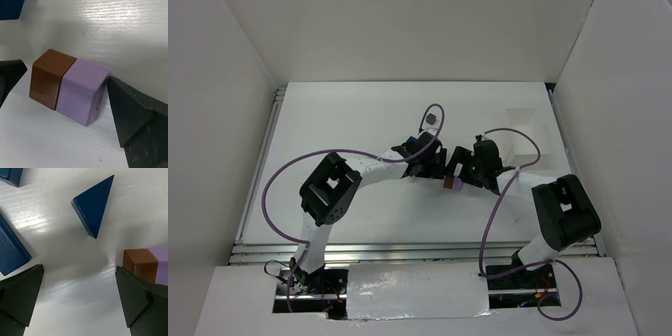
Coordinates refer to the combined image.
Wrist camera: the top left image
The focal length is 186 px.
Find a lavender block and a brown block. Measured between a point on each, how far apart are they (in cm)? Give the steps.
Lavender block: pixel (83, 92), depth ~ 13.6 cm
Brown block: pixel (47, 77), depth ~ 15.1 cm
Gap in the image plane ~ 2.9 cm
Depth gap = 15.1 - 13.6 = 1.5 cm
Straight-line distance = sqrt(gap in the image plane**2 + depth gap**2) = sqrt(2.9**2 + 1.5**2) = 3.3 cm
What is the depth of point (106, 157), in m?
0.166
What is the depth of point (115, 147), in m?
0.160
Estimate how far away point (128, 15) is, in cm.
13.2
